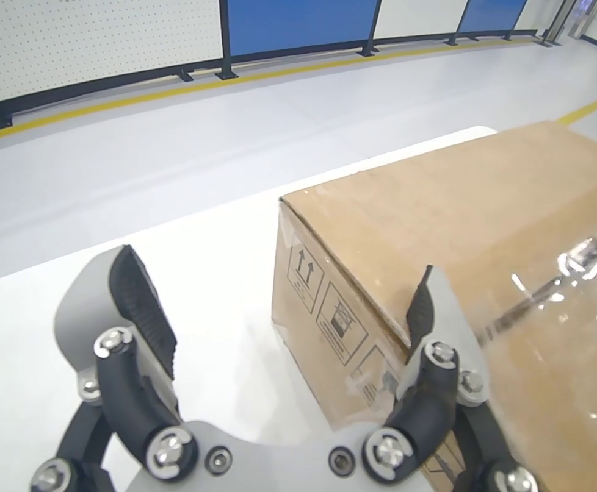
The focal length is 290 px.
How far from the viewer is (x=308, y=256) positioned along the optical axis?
162 millimetres

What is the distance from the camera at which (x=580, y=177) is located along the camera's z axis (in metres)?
0.20

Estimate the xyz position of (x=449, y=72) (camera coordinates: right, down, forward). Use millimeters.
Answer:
(1381, -1592, 2724)

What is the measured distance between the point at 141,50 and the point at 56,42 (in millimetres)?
465

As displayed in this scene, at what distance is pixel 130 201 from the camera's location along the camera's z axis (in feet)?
4.03

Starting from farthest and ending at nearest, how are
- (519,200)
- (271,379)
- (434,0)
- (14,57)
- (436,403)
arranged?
(434,0)
(14,57)
(271,379)
(519,200)
(436,403)

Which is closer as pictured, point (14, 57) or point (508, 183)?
point (508, 183)

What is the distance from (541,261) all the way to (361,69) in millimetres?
2853

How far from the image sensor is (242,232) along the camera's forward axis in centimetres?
37.0

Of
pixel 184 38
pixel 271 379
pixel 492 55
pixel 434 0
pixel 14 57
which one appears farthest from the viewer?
pixel 492 55

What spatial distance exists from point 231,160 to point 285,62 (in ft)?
4.90

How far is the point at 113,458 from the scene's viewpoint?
0.20m

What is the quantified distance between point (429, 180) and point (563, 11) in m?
6.06

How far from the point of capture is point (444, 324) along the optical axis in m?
0.09

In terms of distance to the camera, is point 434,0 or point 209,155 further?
point 434,0

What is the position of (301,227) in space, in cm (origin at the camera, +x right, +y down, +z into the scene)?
(0.2, -1.0, 15.7)

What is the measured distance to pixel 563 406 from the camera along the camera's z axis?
0.10 m

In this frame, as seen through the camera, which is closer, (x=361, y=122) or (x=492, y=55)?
(x=361, y=122)

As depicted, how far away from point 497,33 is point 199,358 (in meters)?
5.12

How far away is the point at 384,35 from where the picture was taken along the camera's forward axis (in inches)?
109.87

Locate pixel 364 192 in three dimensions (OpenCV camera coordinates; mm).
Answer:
(37, -30, 169)

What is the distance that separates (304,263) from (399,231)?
5.5 centimetres

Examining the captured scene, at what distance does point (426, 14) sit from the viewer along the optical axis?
2.89 meters
